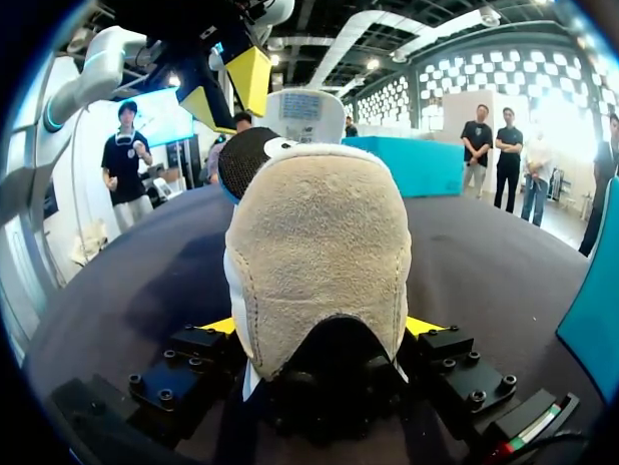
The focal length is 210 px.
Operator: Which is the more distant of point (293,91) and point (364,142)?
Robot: Point (364,142), by depth.
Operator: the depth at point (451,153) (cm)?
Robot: Close to 42 cm.
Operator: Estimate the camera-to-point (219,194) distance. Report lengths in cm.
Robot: Depth: 63 cm.
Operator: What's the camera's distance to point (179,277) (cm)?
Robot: 21 cm.
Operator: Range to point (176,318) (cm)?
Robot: Point (176,318) sits about 15 cm away.
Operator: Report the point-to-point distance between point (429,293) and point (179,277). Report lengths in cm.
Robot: I get 26 cm.
